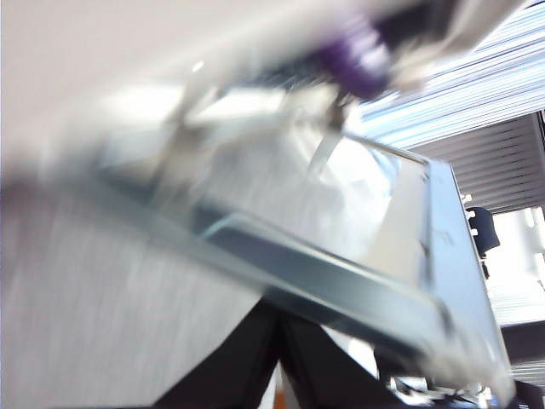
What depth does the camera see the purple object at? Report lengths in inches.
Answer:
The purple object sits about 9.2 in away.
